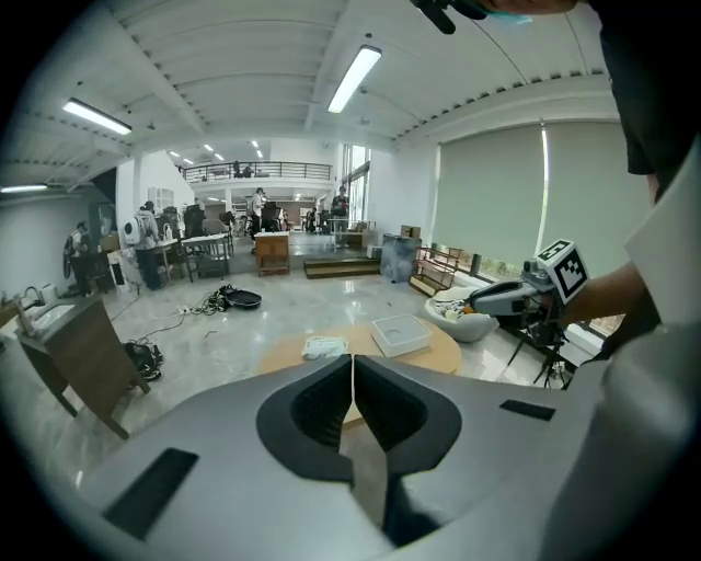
Please report how much more distance separates the camera from pixel 342,289 than from the coffee table near 444,356. Measure in metres. Just the number. Answer: 1.86
